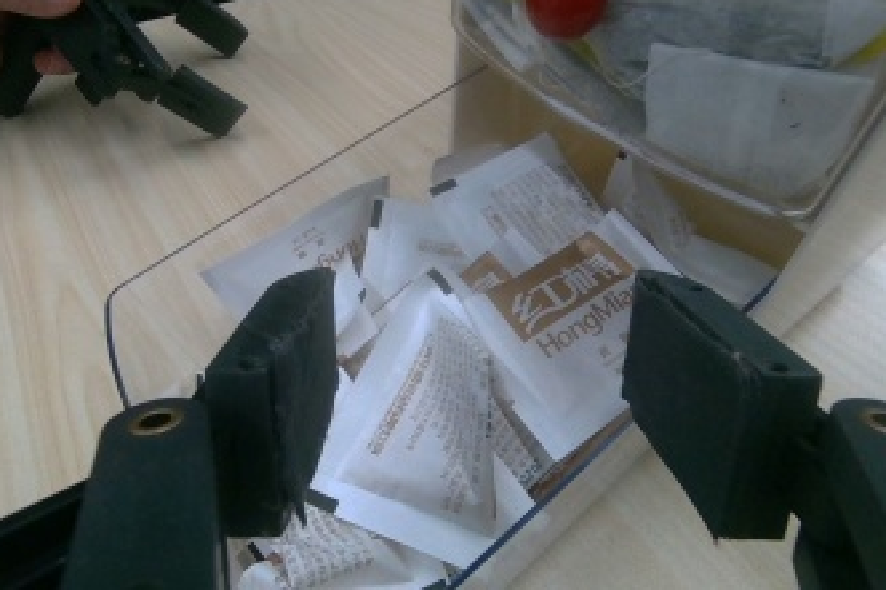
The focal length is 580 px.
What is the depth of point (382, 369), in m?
0.154
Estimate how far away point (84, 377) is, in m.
0.214
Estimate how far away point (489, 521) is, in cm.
13.5
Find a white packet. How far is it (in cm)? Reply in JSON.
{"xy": [521, 193], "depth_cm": 19.5}
